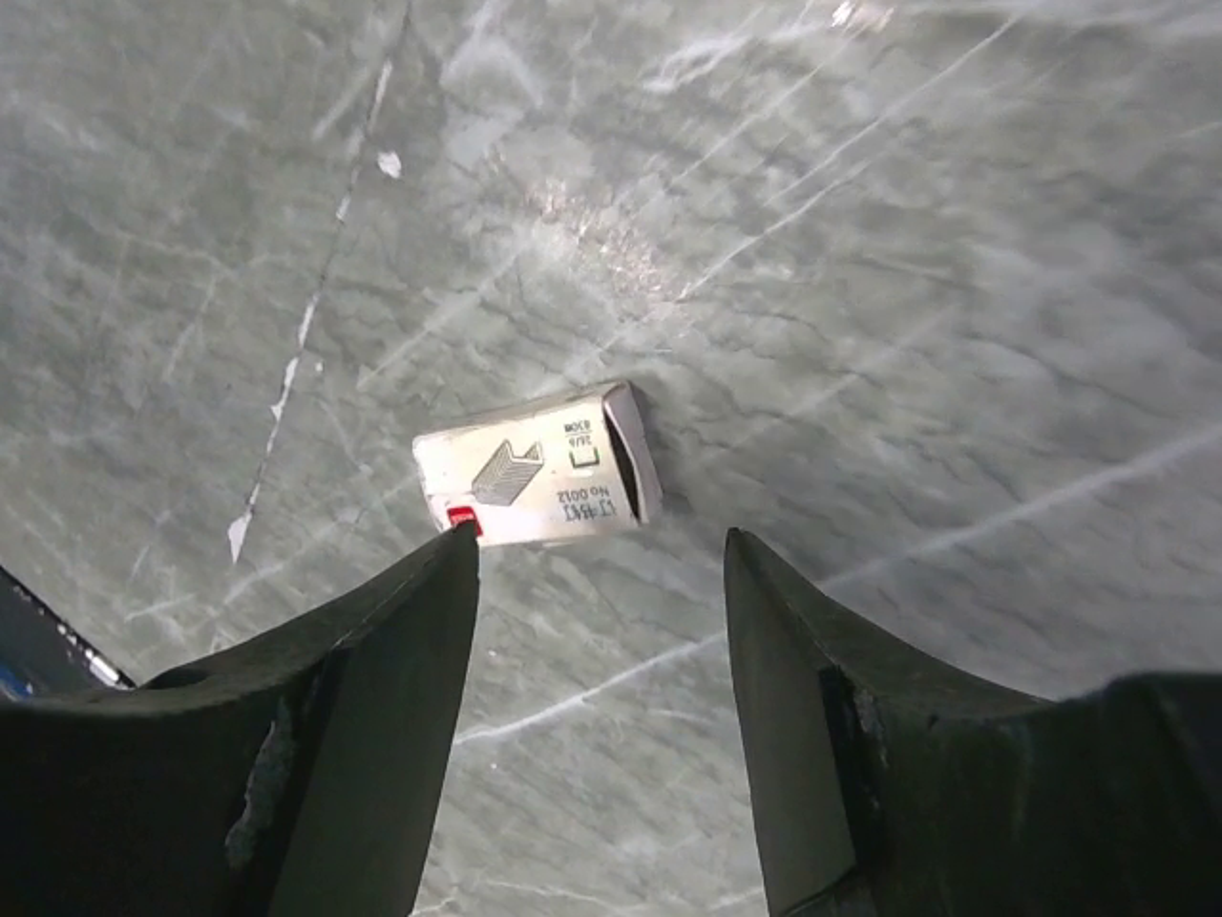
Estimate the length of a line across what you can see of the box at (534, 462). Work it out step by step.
True size ≈ 3.3 cm
Edges: (520, 407), (555, 542)
Apparent size = √((555 - 520)² + (542 - 407)²) = 139 px
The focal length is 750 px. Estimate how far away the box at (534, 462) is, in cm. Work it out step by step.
Depth = focal length · true size / apparent size = 750 · 3.3 / 139 = 17.8 cm
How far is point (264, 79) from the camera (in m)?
0.183
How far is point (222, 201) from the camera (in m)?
0.201
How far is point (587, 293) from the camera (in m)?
0.170
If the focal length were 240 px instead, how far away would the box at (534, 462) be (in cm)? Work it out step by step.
Depth = focal length · true size / apparent size = 240 · 3.3 / 139 = 5.7 cm
